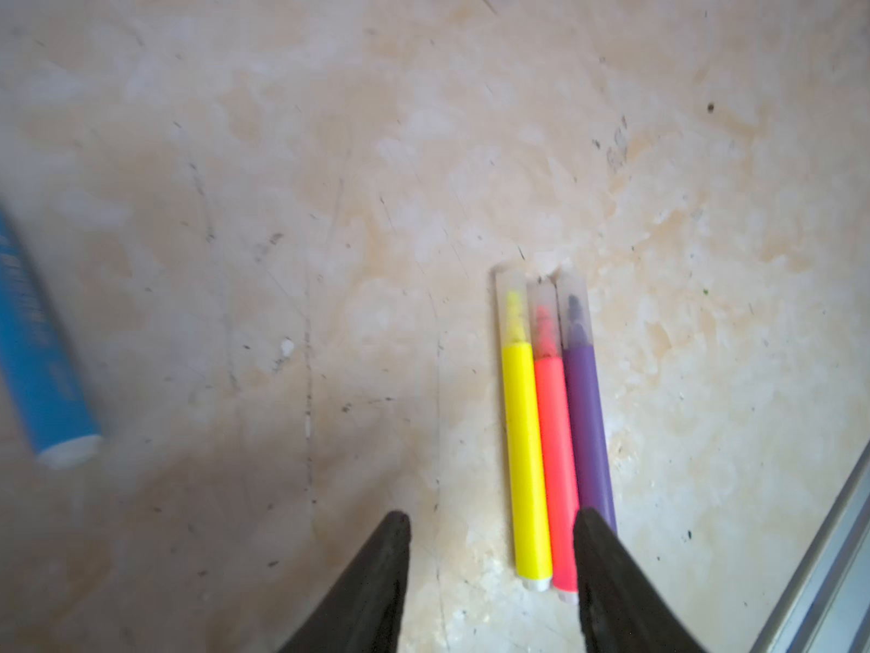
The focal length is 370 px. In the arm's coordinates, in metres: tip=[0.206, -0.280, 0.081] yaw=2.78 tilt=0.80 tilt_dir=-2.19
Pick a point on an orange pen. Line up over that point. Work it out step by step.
Orange pen: at (554, 423)
Spot straight below the gripper: (448, 494)
Gap right in the image ≈ 0.047 m
Gap up in the image ≈ 0.028 m
Image right, in the arm's axes = (cos(yaw), sin(yaw)) = (cos(2.78), sin(2.78)) = (-0.935, 0.354)
Image up, in the arm's axes = (-sin(yaw), cos(yaw)) = (-0.354, -0.935)
Move = gap right × image right + gap up × image up = 0.047 × (-0.935, 0.354) + 0.028 × (-0.354, -0.935) = (-0.054, -0.010) m
New position = tip + move = (0.206, -0.280) + (-0.054, -0.010) = (0.152, -0.290) m
Length of the move = √((-0.054)² + (-0.010)²) = 0.055 m
Lined up already (within 0.02 m)? 0.055 ≥ 0.02, so no
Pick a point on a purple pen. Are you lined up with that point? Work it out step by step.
Purple pen: at (576, 327)
Spot straight below the gripper: (448, 494)
Gap right in the image ≈ 0.061 m
Gap up in the image ≈ 0.072 m
Image right, in the arm's axes = (cos(yaw), sin(yaw)) = (cos(2.78), sin(2.78)) = (-0.935, 0.354)
Image up, in the arm's axes = (-sin(yaw), cos(yaw)) = (-0.354, -0.935)
Move = gap right × image right + gap up × image up = 0.061 × (-0.935, 0.354) + 0.072 × (-0.354, -0.935) = (-0.083, -0.046) m
New position = tip + move = (0.206, -0.280) + (-0.083, -0.046) = (0.123, -0.326) m
Length of the move = √((-0.083)² + (-0.046)²) = 0.095 m
Lined up (within 0.02 m)? 0.095 ≥ 0.02, so no
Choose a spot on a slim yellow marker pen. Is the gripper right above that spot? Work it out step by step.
Slim yellow marker pen: at (510, 284)
Spot straight below the gripper: (448, 494)
Gap right in the image ≈ 0.028 m
Gap up in the image ≈ 0.093 m
Image right, in the arm's axes = (cos(yaw), sin(yaw)) = (cos(2.78), sin(2.78)) = (-0.935, 0.354)
Image up, in the arm's axes = (-sin(yaw), cos(yaw)) = (-0.354, -0.935)
Move = gap right × image right + gap up × image up = 0.028 × (-0.935, 0.354) + 0.093 × (-0.354, -0.935) = (-0.059, -0.077) m
New position = tip + move = (0.206, -0.280) + (-0.059, -0.077) = (0.147, -0.357) m
Length of the move = √((-0.059)² + (-0.077)²) = 0.097 m
Lined up (within 0.02 m)? 0.097 ≥ 0.02, so no
